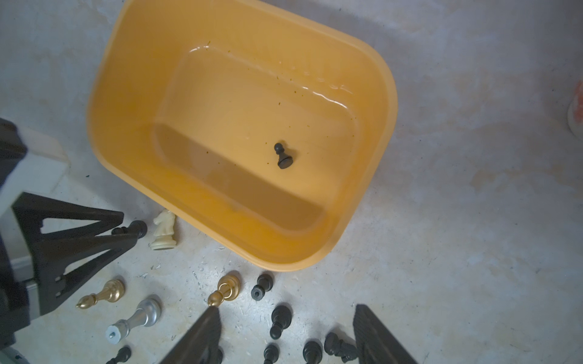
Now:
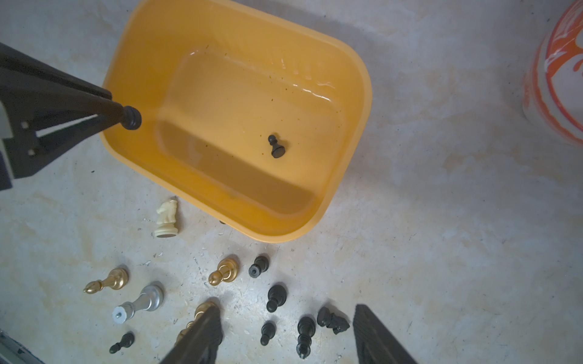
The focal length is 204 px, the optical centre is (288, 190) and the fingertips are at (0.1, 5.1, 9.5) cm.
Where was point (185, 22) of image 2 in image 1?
[184, 15]
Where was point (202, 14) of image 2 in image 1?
[203, 6]
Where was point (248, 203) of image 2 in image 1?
[251, 217]
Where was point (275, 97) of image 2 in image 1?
[282, 100]
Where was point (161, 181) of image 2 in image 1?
[154, 195]
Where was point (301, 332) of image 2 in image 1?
[307, 359]
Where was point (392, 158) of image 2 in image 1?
[413, 172]
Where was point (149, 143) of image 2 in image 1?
[145, 148]
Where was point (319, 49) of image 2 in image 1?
[335, 50]
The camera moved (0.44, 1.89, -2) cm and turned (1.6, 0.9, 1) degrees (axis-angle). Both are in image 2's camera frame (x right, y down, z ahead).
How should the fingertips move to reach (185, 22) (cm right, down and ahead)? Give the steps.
Same point in image 1: (184, 15)
Lens distortion: small
Corrected for the turn = (184, 15) rotated by (-1.6, -0.9, -1) degrees = (179, 25)
Shift in x = 179 - 185 = -6 px, too small to triangulate
Estimated depth ≈ 21.2 cm
Right of the camera ≈ -10.7 cm
Down from the camera ≈ -16.3 cm
Offset = (right, down, depth) - fingertips = (-10.7, -16.3, 21.2) - (0.1, 5.1, 9.5) = (-10.8, -21.4, 11.7) cm
Would closing now pinch that exact spot? no
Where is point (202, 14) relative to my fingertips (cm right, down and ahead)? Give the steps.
Same point in image 1: (203, 6)
Lens distortion: small
Corrected for the turn = (203, 6) rotated by (-1.6, -0.9, -1) degrees = (198, 16)
Shift in x = 198 - 202 = -4 px, too small to triangulate
Estimated depth ≈ 21.1 cm
Right of the camera ≈ -8.9 cm
Down from the camera ≈ -17.0 cm
Offset = (right, down, depth) - fingertips = (-8.9, -17.0, 21.1) - (0.1, 5.1, 9.5) = (-9.0, -22.1, 11.6) cm
Would closing now pinch that exact spot? no
